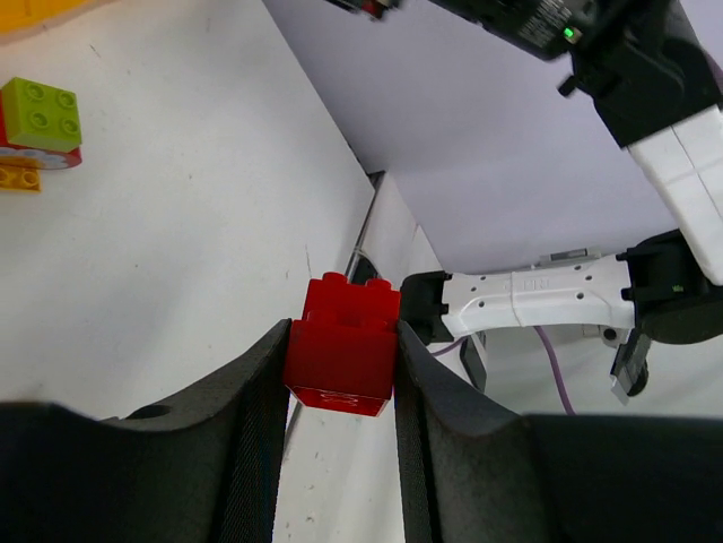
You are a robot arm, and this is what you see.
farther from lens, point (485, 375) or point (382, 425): point (485, 375)
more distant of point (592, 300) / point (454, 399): point (592, 300)
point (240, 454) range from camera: 0.078 m
